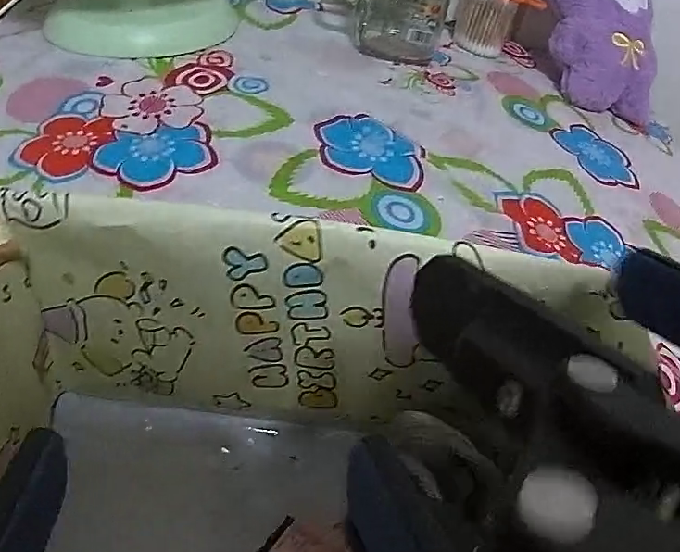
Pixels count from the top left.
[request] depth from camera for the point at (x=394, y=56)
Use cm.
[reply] 47.5 centimeters.
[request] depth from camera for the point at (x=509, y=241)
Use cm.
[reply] 32.9 centimeters.
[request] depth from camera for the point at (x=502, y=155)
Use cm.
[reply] 40.4 centimeters.
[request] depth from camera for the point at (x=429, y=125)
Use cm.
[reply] 41.0 centimeters.
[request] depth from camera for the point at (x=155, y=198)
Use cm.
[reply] 29.2 centimeters.
